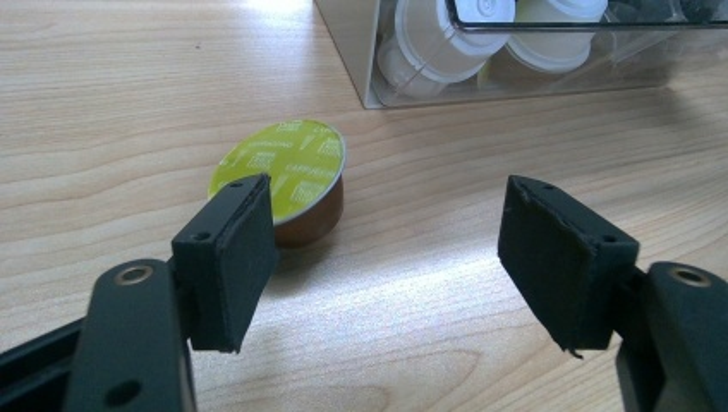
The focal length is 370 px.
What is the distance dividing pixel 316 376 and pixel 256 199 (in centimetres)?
7.5

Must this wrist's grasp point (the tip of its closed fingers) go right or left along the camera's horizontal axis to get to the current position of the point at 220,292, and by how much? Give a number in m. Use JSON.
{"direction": "left", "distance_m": 0.032}

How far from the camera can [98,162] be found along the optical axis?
164 millimetres

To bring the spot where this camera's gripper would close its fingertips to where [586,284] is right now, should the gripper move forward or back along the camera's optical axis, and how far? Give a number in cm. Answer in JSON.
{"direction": "back", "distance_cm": 3.5}

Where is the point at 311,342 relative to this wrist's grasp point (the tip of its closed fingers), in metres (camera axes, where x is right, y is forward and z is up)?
(-0.024, 0.029, -0.055)

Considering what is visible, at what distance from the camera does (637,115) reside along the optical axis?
0.859 ft

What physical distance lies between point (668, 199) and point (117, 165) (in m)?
0.293

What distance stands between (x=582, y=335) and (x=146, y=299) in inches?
3.29

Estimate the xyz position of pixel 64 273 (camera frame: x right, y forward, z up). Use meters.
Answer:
(-0.110, 0.135, -0.025)

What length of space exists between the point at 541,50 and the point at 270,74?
148mm

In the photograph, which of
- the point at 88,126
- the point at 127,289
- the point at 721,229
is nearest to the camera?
the point at 127,289

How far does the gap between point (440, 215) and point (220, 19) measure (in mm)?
189

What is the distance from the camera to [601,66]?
8.52 inches

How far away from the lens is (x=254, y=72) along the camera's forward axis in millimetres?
215

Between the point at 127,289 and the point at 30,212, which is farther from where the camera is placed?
the point at 30,212

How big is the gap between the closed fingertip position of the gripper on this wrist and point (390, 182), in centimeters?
7.9

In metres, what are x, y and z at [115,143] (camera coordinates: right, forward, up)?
(-0.115, 0.171, 0.029)

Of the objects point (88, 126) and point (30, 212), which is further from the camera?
point (88, 126)

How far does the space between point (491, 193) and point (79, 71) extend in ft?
0.736

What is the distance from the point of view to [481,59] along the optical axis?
171mm

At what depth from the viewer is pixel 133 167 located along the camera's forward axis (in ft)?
0.544

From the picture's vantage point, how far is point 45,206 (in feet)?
0.488

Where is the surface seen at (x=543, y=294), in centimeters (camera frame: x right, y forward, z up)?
(4.2, 8.7, -2.1)

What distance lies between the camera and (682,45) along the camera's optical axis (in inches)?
8.11

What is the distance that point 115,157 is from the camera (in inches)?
6.59

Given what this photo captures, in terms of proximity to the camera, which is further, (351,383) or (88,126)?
(88,126)

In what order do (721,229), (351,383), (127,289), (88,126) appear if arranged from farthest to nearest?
(721,229) → (88,126) → (351,383) → (127,289)
